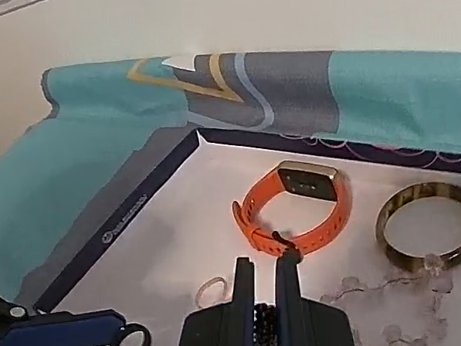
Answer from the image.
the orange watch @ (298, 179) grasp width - 6.8 centimeters
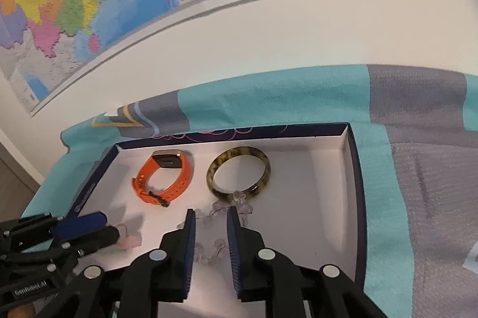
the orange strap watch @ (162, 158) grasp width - 6.6 centimeters
